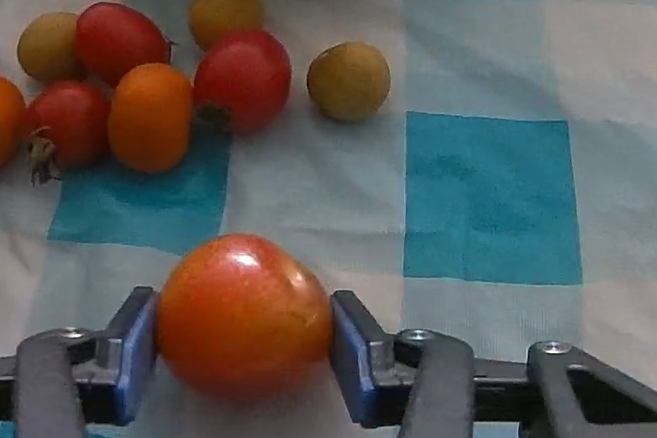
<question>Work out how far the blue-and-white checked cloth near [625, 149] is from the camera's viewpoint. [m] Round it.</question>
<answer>About 0.18 m</answer>
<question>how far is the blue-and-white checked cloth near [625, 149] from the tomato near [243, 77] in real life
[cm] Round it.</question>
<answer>About 13 cm</answer>
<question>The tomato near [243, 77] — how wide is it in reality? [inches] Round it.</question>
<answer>About 1 in</answer>
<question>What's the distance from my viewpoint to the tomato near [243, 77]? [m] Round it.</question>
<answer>About 0.19 m</answer>
